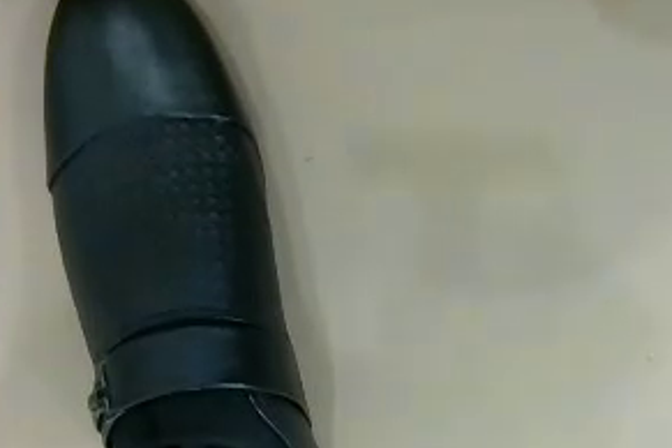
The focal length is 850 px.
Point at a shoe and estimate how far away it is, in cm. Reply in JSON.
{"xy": [153, 155], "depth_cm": 28.4}
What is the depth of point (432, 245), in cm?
35.7
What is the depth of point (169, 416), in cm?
26.9
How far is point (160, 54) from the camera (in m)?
0.284
